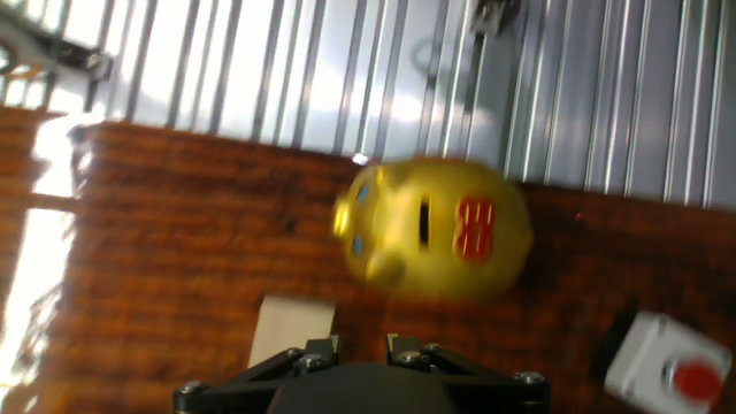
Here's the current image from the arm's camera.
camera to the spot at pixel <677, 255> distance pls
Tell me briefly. Approximately 0.496 metres.
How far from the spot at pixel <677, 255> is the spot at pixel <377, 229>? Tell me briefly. approx 0.308 metres
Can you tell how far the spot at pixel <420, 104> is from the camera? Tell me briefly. Estimated at 0.506 metres.
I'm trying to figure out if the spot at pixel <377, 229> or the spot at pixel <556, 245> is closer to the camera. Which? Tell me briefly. The spot at pixel <377, 229>, by the look of it.
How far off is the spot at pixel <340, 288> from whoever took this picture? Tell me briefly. That's 0.484 metres.
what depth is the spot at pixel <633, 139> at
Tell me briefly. About 0.509 metres.
